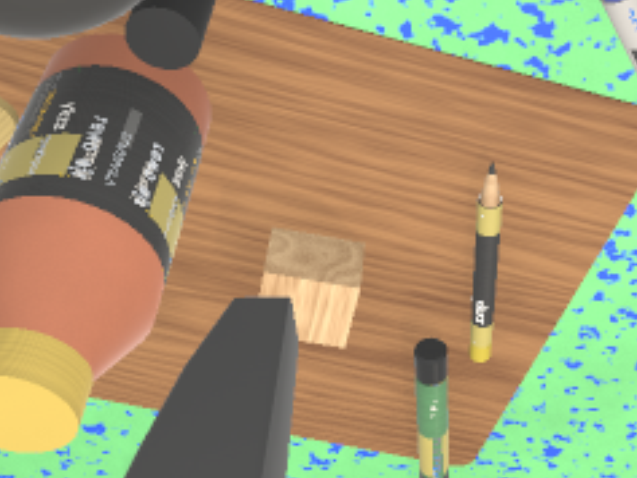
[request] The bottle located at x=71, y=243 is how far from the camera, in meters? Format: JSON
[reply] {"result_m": 0.25}
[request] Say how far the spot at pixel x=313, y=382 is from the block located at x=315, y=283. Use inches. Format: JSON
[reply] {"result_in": 3}
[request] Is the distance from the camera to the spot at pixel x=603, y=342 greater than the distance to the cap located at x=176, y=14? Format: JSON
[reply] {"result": true}
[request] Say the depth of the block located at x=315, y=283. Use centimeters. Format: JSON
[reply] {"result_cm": 34}
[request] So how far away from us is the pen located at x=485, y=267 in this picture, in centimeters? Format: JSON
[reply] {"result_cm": 35}
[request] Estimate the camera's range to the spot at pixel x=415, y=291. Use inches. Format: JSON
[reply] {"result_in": 15}
